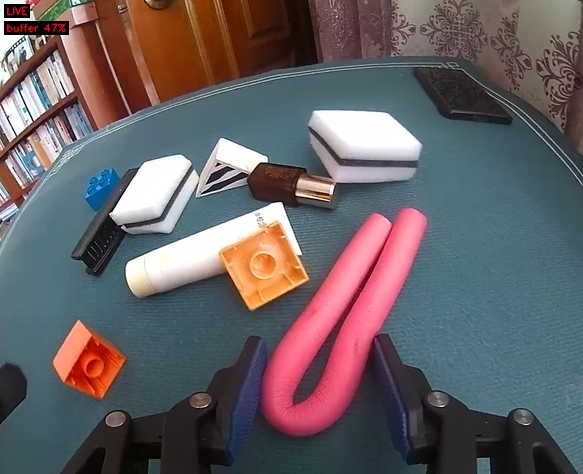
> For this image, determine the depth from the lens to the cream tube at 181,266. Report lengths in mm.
153
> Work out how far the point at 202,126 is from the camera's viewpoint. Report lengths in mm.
318
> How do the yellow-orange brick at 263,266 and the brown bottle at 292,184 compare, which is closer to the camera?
yellow-orange brick
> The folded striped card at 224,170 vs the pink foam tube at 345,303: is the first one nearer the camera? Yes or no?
No.
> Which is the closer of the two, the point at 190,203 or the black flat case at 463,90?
point at 190,203
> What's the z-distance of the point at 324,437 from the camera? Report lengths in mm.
97
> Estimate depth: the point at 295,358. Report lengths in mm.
109
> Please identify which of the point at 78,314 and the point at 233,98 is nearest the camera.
point at 78,314
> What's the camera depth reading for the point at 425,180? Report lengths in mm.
181
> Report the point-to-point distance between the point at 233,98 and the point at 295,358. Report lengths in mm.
355
